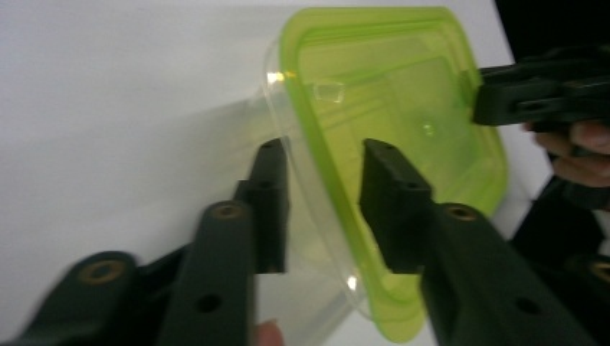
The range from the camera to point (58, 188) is 9.0 cm.
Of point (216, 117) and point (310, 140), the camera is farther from point (216, 117).
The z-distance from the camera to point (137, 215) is 10.2 cm.
